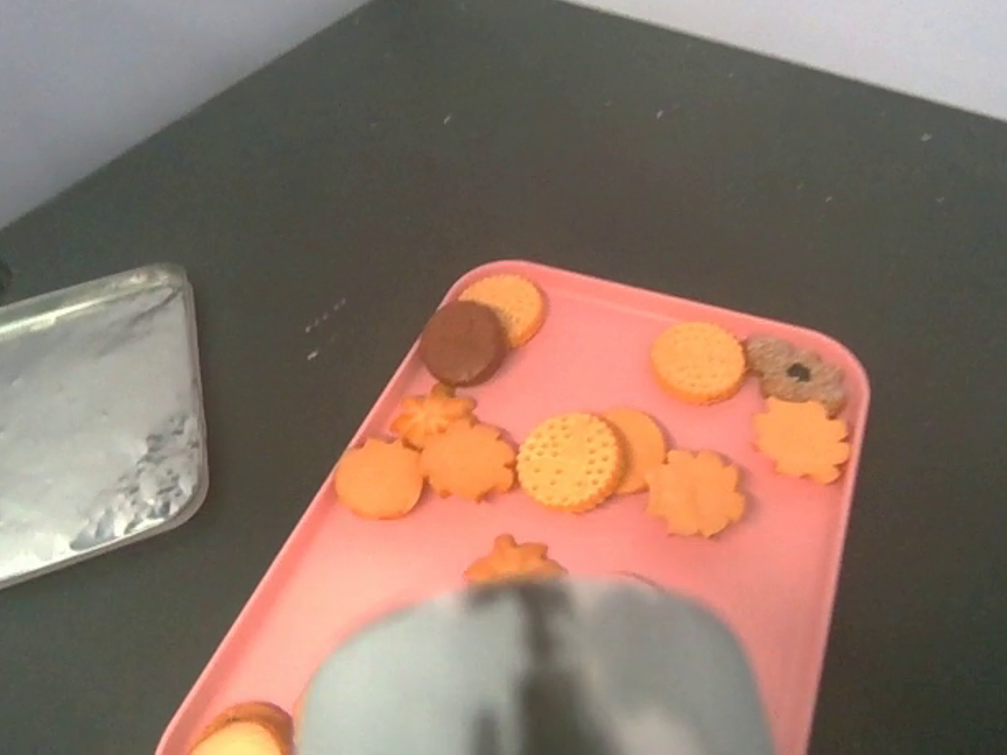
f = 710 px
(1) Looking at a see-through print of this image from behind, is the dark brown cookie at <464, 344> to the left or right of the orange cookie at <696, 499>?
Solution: Right.
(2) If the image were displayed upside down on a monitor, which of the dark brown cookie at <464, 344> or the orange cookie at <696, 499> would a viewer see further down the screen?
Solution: The dark brown cookie.
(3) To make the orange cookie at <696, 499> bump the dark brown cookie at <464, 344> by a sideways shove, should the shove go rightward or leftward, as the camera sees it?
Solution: Leftward.
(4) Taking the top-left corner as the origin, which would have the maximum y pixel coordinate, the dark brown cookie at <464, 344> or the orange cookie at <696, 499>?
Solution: The orange cookie.
